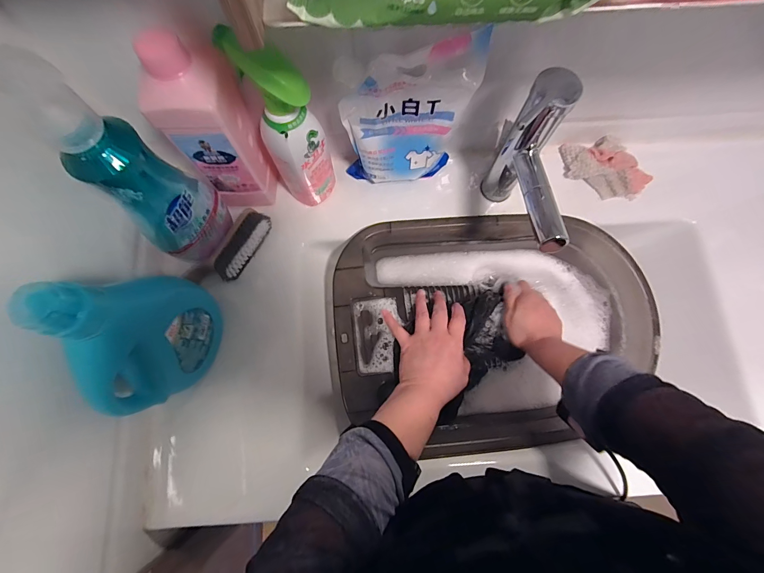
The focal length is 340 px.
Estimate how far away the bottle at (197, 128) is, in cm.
40.1
